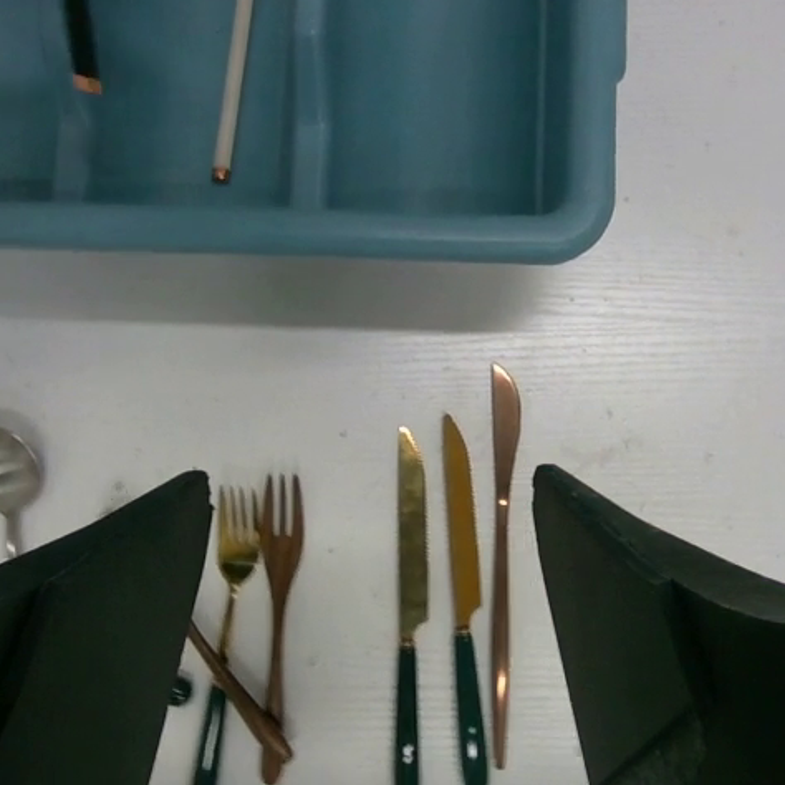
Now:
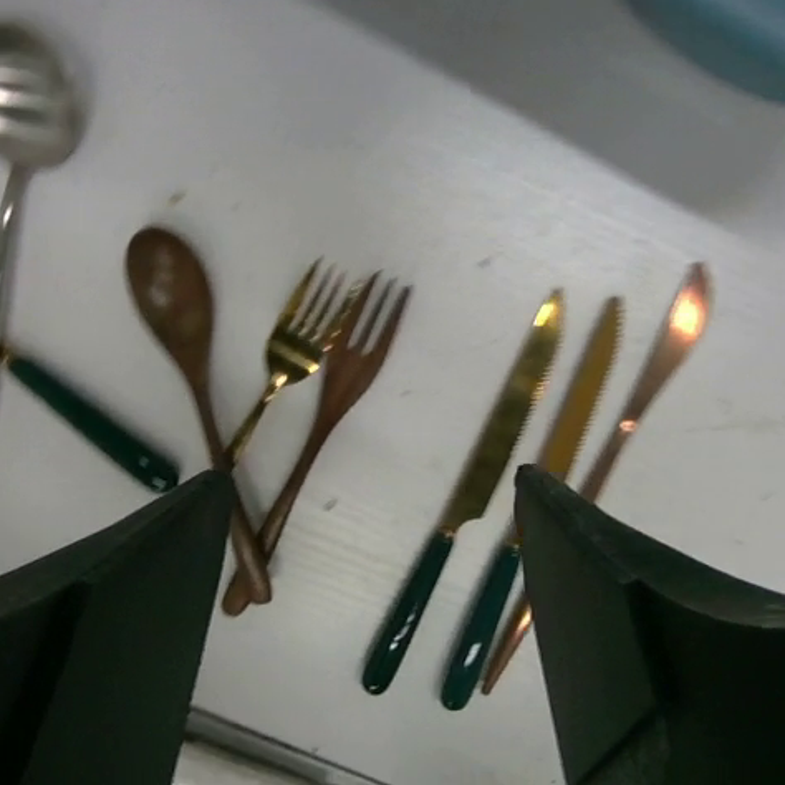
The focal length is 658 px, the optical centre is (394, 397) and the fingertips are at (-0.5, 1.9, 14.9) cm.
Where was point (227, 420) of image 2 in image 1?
[208, 628]
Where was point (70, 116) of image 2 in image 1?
[31, 465]
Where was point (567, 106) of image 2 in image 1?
[364, 310]
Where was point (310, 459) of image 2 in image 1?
[279, 630]
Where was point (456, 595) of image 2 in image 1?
[437, 693]
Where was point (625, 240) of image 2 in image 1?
[434, 373]
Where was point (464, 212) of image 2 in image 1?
[313, 406]
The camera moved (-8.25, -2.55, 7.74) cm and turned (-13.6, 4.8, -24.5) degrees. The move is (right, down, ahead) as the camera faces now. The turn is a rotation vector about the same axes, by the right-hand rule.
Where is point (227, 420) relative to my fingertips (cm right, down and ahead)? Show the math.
Match in image 1: (208, 628)
Lens distortion: small
With the camera's turn undone = (208, 628) rotated by (13.6, -4.8, 24.5) degrees = (110, 365)
Disparity in x = 110 − 227 = -117 px
Pixels from centre = 110 − 394 = -284 px
Depth = (focal length × move right − pixels from centre × move ahead) ÷ disparity = (658 × (-8.25) − (-284) × 7.74) ÷ (-117) = (-5428.5 − (-2198.16)) ÷ (-117) = -3230.34 ÷ (-117) = 27.6 cm
Right of the camera = (x − centre x) × depth ÷ focal length = (227 − 394) × 27.6 ÷ 658 = -7.0 cm
Down from the camera = (y − centre y) × depth ÷ focal length = (420 − 397) × 27.6 ÷ 658 = 1.0 cm
Offset = (right, down, depth) − fingertips = (-7.0, 1.0, 27.6) − (-0.5, 1.9, 14.9) = (-6.5, -0.9, 12.7) cm
Between the fingers? no
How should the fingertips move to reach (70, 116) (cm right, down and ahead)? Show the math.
Match in image 1: (31, 465)
Lens distortion: small
With the camera's turn undone = (31, 465) rotated by (13.6, -4.8, 24.5) degrees = (-17, 128)
Disparity in x = -17 − 70 = -87 px
Pixels from centre = -17 − 394 = -411 px
Depth = (focal length × move right − pixels from centre × move ahead) ÷ disparity = (658 × (-8.25) − (-411) × 7.74) ÷ (-87) = (-5428.5 − (-3181.14)) ÷ (-87) = -2247.36 ÷ (-87) = 25.8 cm
Right of the camera ≈ -12.9 cm
Down from the camera ≈ -11.2 cm
Offset = (right, down, depth) − fingertips = (-12.9, -11.2, 25.8) − (-0.5, 1.9, 14.9) = (-12.4, -13.1, 10.9) cm
Between the fingers? no
